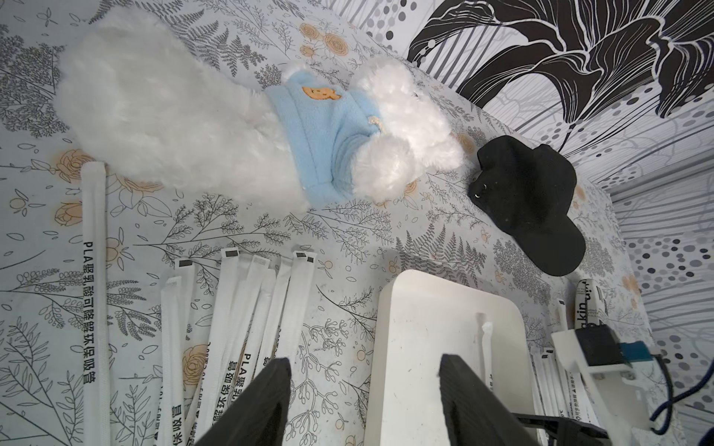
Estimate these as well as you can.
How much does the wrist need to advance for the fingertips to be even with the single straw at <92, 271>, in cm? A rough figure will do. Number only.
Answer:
8
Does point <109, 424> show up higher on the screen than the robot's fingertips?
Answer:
no
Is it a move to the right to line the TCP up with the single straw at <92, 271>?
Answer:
no
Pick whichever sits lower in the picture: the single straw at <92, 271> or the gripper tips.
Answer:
the gripper tips
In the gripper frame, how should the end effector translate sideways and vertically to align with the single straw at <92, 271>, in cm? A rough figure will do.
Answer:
19 to the left, 2 down
